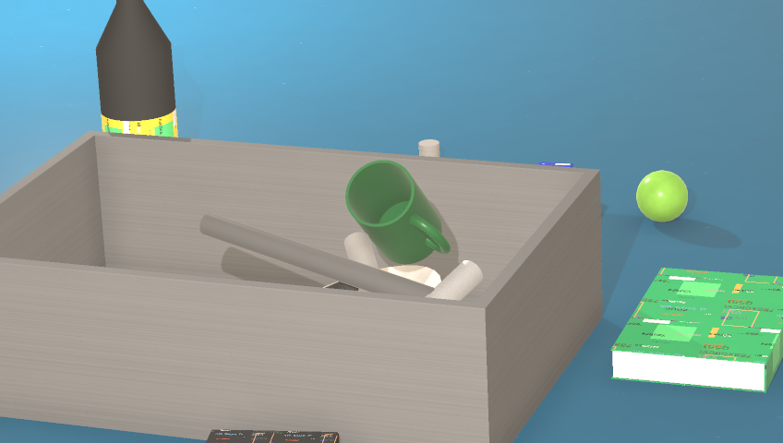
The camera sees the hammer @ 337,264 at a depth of 9.0 feet.
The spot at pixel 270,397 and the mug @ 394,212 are 1.0 feet apart.
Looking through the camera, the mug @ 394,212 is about 9.4 feet away.
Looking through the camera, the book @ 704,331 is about 9.3 feet away.
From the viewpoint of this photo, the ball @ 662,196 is 10.5 feet away.
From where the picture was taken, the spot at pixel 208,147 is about 10.0 feet away.
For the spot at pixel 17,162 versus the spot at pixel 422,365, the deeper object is the spot at pixel 17,162.
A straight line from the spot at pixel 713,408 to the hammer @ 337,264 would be 1.3 feet long.
